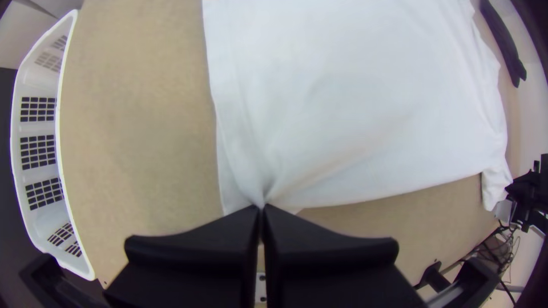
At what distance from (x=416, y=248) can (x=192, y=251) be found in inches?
12.28

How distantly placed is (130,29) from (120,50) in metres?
0.030

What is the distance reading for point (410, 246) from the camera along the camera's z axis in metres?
0.195

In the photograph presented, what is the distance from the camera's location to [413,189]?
0.184 meters

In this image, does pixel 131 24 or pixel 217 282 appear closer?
pixel 217 282

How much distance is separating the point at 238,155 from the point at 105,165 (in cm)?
17.4

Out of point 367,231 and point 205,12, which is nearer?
point 205,12

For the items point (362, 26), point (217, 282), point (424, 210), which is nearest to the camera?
point (217, 282)

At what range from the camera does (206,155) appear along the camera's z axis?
0.603 ft

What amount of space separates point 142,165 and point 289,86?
171 millimetres

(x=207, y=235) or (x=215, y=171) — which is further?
(x=215, y=171)

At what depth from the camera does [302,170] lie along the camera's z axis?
0.574 ft

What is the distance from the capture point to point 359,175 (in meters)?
0.180

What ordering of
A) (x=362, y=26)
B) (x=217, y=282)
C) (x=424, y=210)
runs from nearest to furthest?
(x=217, y=282)
(x=362, y=26)
(x=424, y=210)

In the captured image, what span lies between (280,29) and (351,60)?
3.08 inches

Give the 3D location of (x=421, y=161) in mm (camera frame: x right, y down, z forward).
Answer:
(191, 5, 176)

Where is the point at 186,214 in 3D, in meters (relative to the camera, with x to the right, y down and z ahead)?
(-0.078, 0.060, 0.192)

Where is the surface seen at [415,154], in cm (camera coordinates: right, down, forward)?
(17.9, -0.4, 17.6)

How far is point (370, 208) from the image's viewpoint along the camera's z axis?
0.618 ft

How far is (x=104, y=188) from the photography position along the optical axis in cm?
19.2

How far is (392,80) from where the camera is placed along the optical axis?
0.170 meters

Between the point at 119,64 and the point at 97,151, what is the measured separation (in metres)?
0.111

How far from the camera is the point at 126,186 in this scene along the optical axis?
19.0 cm
